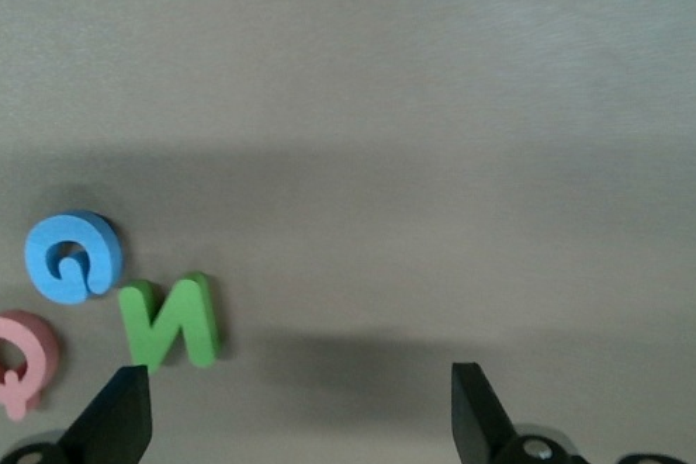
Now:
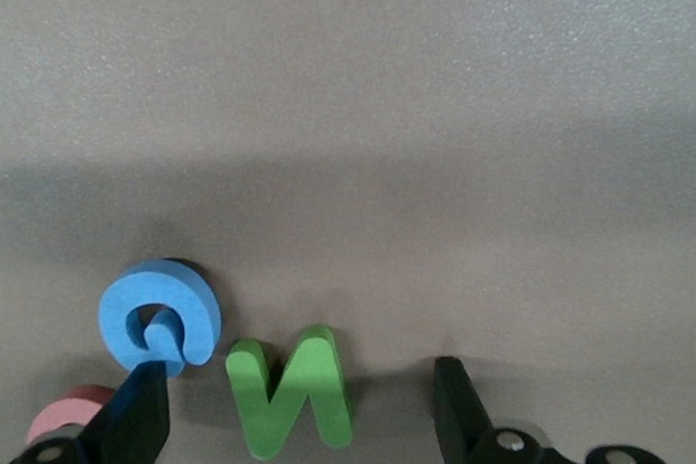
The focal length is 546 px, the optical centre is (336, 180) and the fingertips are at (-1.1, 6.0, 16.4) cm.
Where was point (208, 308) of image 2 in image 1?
[111, 249]
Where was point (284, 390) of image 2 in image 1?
[163, 320]
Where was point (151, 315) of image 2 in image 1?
[65, 251]
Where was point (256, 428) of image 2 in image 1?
[140, 346]
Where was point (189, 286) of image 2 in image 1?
[97, 230]
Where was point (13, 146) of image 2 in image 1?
out of view
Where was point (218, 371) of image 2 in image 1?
[113, 301]
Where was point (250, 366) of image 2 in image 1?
[137, 299]
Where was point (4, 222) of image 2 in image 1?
out of view
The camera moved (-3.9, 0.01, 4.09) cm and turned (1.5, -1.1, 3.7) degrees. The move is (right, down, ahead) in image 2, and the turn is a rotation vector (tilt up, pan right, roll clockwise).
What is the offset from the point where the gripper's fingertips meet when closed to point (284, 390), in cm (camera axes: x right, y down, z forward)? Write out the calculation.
In image 1: (163, 320)
Lens distortion: small
With the camera's turn undone = (163, 320) rotated by (-1.5, 1.1, -3.7) degrees = (183, 345)
Shift in x = 183 - 284 = -101 px
Pixels from centre = 183 - 336 = -153 px
Depth = (focal length * move right - pixels from centre * move ahead) / shift = (546 * (-3.9) - (-153) * 4.09) / (-101) = (-2129.4 - (-625.77)) / (-101) = -1503.63 / (-101) = 14.9 cm
Right of the camera = (x - centre x) * depth / focal length = (284 - 336) * 14.9 / 546 = -1.4 cm
Down from the camera = (y - centre y) * depth / focal length = (390 - 180) * 14.9 / 546 = 5.7 cm
Offset = (right, down, depth) - fingertips = (-1.4, 5.7, 14.9) - (-1.1, 6.0, 16.4) = (-0.3, -0.3, -1.5) cm
Between the fingers? yes
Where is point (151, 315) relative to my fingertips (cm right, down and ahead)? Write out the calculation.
In image 1: (65, 251)
Lens distortion: small
With the camera's turn undone = (65, 251) rotated by (-1.5, 1.1, -3.7) degrees = (82, 282)
Shift in x = 82 - 151 = -69 px
Pixels from centre = 82 - 336 = -254 px
Depth = (focal length * move right - pixels from centre * move ahead) / shift = (546 * (-3.9) - (-254) * 4.09) / (-69) = (-2129.4 - (-1038.86)) / (-69) = -1090.54 / (-69) = 15.8 cm
Right of the camera = (x - centre x) * depth / focal length = (151 - 336) * 15.8 / 546 = -5.4 cm
Down from the camera = (y - centre y) * depth / focal length = (315 - 180) * 15.8 / 546 = 3.9 cm
Offset = (right, down, depth) - fingertips = (-5.4, 3.9, 15.8) - (-1.1, 6.0, 16.4) = (-4.3, -2.1, -0.6) cm
Between the fingers? no
